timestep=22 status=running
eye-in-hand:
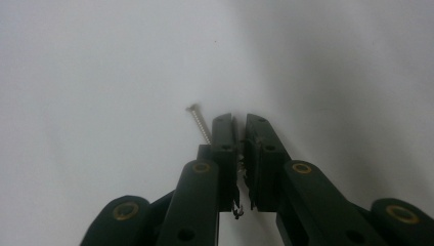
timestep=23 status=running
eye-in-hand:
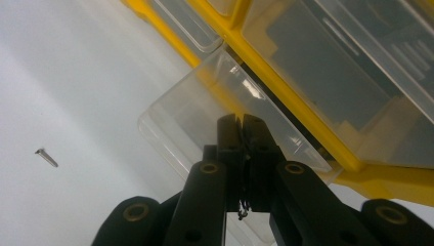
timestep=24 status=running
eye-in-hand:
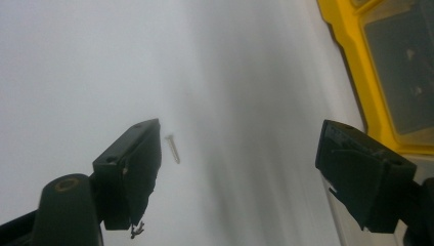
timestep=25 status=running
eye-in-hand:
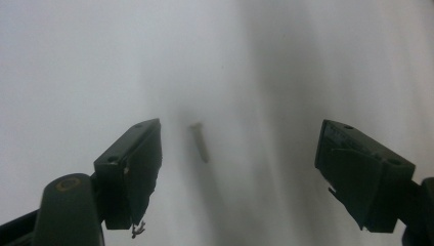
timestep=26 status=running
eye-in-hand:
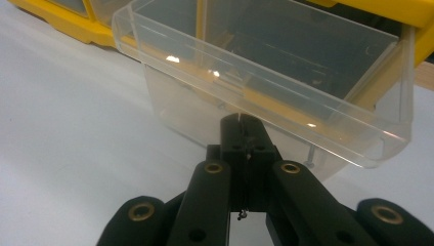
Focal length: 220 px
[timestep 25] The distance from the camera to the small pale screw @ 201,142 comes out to 5.3 in.
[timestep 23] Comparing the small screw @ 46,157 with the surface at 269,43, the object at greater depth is the small screw @ 46,157.
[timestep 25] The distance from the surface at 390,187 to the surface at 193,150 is 3.7 in.
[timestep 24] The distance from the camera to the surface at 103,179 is 2.6 in.
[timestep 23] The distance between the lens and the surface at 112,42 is 9.8 in.
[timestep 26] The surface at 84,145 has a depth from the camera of 6.8 in.
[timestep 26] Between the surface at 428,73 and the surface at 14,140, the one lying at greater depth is the surface at 428,73.
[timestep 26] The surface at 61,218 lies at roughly 5.5 in from the camera.
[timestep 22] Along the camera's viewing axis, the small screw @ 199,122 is 4.6 in out.
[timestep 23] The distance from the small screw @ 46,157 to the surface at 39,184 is 1.1 in.
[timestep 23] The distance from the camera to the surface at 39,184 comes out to 8.8 in.
